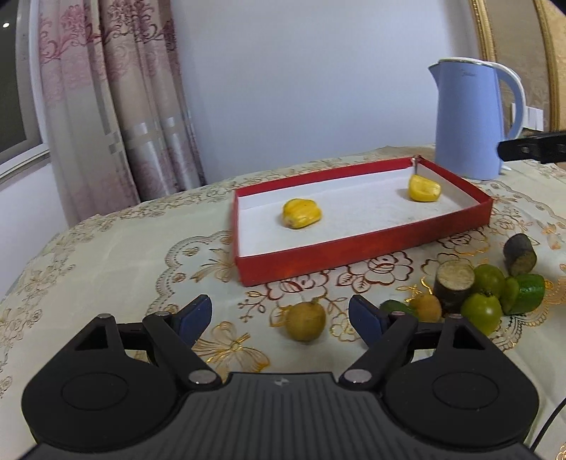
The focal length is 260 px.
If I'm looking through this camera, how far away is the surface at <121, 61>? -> roughly 23in
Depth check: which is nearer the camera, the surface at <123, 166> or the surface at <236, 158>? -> the surface at <123, 166>
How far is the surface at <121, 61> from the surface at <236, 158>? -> roughly 28in
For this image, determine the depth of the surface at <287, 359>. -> roughly 7in
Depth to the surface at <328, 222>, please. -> roughly 13in
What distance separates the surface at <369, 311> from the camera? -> roughly 4in
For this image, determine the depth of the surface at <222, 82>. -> roughly 40in
